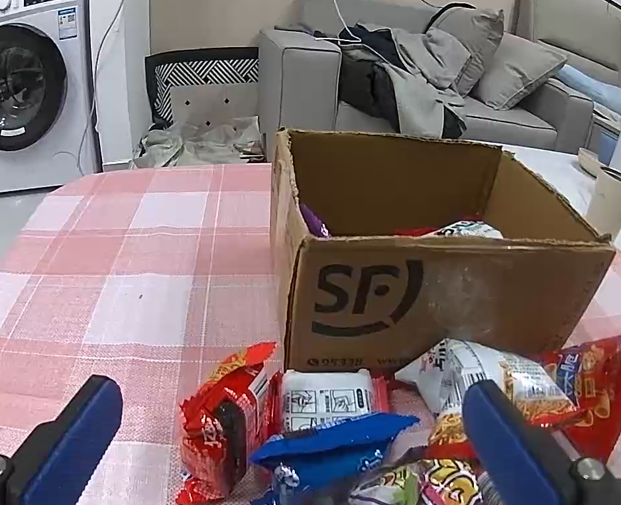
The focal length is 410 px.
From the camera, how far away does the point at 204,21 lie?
1.74 metres

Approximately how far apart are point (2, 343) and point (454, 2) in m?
2.40

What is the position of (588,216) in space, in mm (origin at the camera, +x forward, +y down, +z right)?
(673, -74, 554)

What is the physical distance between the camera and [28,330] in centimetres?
26.0

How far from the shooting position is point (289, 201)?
241 millimetres

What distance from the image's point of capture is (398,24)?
5.643ft

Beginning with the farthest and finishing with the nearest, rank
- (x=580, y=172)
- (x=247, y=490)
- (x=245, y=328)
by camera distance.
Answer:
(x=580, y=172) → (x=245, y=328) → (x=247, y=490)

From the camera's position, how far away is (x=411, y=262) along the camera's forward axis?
202mm

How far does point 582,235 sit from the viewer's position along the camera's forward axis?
0.25 m

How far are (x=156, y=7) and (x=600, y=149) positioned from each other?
1.98 metres

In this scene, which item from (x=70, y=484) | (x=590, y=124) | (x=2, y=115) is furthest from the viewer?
(x=590, y=124)

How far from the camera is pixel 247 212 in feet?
1.43

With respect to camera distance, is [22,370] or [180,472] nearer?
[180,472]

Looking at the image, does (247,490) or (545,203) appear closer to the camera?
(247,490)

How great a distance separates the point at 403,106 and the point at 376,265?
1254 millimetres

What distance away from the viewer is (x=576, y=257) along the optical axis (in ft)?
0.71

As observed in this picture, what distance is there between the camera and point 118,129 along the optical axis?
1.47 meters

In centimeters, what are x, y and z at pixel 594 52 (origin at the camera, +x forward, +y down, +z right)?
(200.6, -134.4, 192.6)

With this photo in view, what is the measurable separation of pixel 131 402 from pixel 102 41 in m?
1.51

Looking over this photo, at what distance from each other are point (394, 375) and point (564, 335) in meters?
0.14

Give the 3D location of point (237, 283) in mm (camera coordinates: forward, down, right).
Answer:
(335, 25, -60)

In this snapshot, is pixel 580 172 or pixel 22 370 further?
pixel 580 172

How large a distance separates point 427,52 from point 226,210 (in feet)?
4.78
